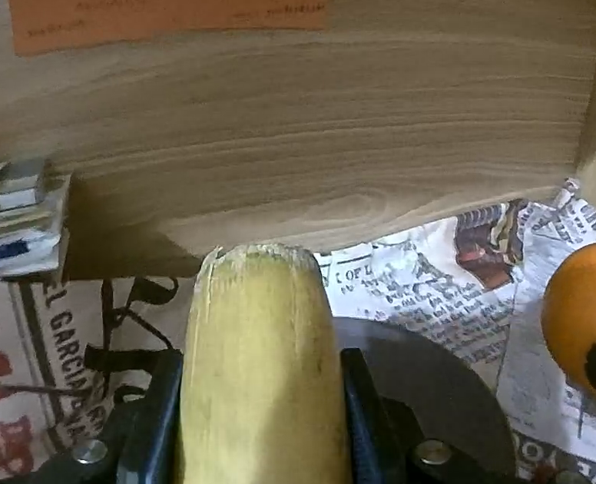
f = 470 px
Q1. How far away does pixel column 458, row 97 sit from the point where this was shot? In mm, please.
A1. 373 millimeters

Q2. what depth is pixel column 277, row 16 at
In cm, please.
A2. 28.7 centimeters

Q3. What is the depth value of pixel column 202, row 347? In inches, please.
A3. 3.9 inches

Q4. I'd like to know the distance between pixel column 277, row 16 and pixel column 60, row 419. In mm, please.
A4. 286 millimeters

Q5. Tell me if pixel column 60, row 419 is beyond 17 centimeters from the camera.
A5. yep

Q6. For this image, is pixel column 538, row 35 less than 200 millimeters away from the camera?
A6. nope

